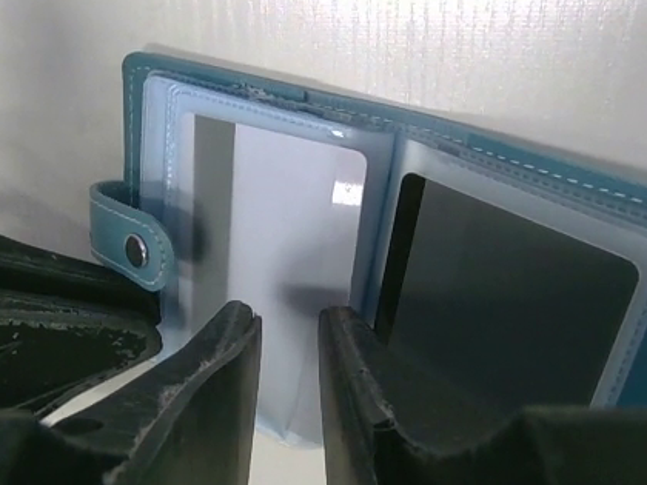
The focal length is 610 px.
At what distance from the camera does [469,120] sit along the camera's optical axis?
0.138 m

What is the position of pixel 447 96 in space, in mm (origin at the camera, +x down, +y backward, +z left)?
(-33, -138, -28)

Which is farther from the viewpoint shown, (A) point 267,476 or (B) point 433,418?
(A) point 267,476

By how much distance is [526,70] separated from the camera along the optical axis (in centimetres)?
12.9

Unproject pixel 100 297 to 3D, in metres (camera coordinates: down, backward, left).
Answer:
(0.016, -0.177, 0.066)

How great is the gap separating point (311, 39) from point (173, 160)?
0.050 m

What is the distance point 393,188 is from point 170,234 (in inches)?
2.80

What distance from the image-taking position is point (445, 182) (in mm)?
130

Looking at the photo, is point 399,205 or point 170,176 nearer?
point 399,205

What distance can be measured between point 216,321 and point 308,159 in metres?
0.045

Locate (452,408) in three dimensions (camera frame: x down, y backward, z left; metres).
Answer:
(0.022, -0.081, -0.017)

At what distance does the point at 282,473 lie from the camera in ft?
0.658

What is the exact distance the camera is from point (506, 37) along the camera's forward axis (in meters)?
0.129

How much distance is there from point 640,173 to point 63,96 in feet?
0.548

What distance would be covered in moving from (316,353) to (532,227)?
0.221 ft

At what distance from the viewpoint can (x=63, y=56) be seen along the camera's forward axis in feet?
0.614

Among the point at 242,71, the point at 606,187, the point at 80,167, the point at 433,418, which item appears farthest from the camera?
the point at 80,167

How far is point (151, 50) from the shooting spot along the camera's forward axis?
17.1 cm

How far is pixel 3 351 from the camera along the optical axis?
154mm

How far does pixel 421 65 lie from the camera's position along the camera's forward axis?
0.139m

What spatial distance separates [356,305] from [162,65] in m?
0.085

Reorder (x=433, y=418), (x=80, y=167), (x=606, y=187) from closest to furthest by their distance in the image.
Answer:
1. (x=433, y=418)
2. (x=606, y=187)
3. (x=80, y=167)

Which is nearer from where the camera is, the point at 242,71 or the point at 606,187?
the point at 606,187
